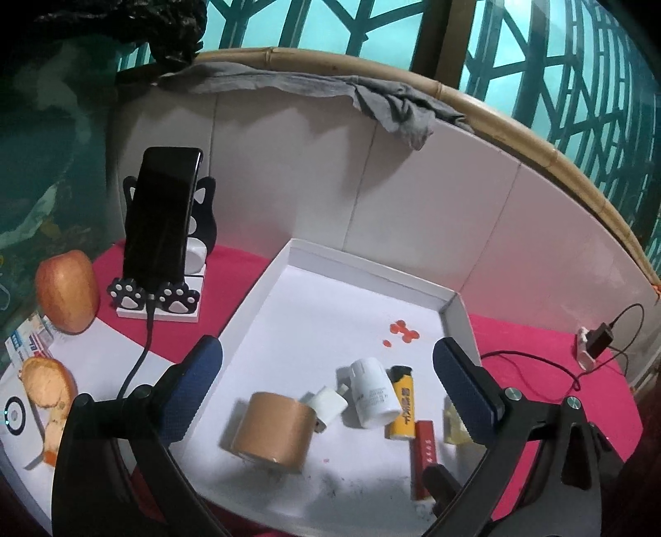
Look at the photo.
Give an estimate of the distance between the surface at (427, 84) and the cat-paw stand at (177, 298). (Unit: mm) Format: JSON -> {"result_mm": 371}
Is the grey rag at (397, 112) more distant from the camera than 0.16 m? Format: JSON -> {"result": true}
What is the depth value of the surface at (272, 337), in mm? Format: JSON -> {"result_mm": 254}
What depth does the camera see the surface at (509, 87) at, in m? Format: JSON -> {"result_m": 0.330}
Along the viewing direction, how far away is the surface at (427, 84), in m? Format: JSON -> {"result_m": 0.231}
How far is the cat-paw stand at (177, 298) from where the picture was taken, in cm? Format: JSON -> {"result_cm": 21.9}
